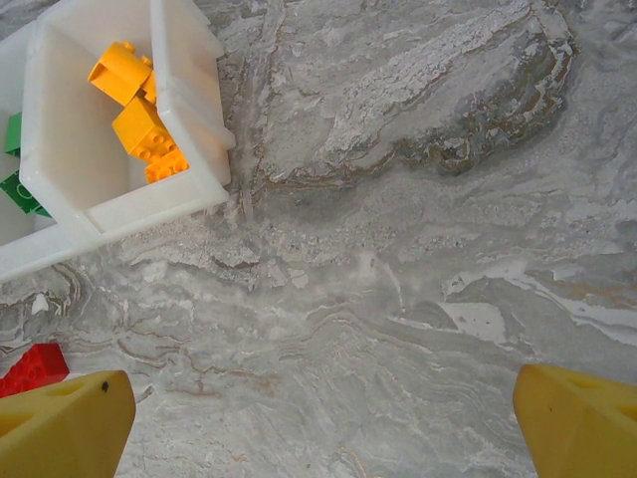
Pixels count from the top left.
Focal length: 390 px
How far into the scene is the spot at pixel (387,100), counting from the camera?
1: 10.0 cm 2: 42.2 cm 3: 16.2 cm 4: 26.1 cm
4
If I'm looking through this camera, how far away is the marble table near (418,199)?
1: 14.7 cm 2: 23.8 cm
2
Give me the depth of the spot at pixel (413,45).
1: 110.4 cm 2: 12.8 cm 3: 53.9 cm 4: 26.3 cm
4
